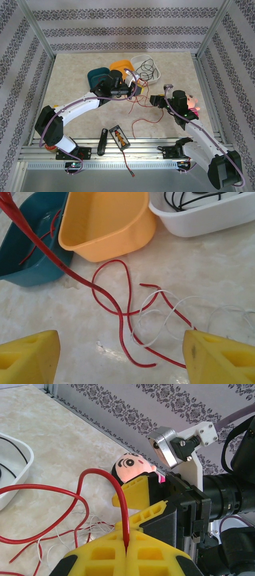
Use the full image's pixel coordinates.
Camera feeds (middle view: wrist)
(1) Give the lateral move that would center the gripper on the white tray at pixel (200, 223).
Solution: Something like 0.101 metres to the right.
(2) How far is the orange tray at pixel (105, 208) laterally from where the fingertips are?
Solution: About 0.031 metres to the left, I think.
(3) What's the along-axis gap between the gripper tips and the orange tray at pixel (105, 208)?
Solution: Something like 0.358 metres.
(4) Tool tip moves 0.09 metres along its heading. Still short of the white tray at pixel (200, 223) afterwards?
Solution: Yes.
